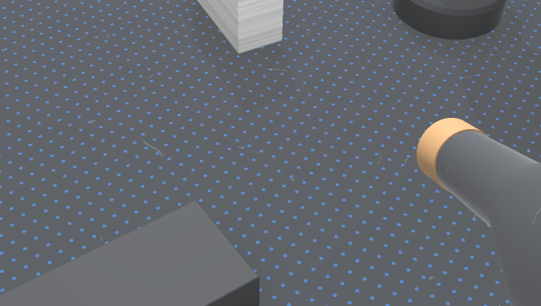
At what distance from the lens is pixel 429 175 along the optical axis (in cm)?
35.4

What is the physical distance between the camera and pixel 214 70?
72.3 centimetres

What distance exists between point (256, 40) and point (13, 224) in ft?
0.916

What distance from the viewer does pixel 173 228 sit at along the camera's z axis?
1.771ft

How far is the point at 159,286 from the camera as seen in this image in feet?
1.661

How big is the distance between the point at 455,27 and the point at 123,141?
32.7 cm

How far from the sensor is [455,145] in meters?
0.335

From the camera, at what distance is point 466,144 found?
0.331 meters

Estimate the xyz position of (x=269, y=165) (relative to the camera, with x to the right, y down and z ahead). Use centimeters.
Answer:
(-0.1, 1.0, 64.1)

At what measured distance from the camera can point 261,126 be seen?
2.207 feet

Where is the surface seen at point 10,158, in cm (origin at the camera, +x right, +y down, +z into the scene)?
(-20.9, 0.5, 64.1)

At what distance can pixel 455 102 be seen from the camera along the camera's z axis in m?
0.699

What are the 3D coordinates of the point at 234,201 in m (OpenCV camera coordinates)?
(-0.028, 0.037, 0.613)

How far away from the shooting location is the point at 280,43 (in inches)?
29.64

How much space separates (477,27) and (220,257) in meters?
0.372
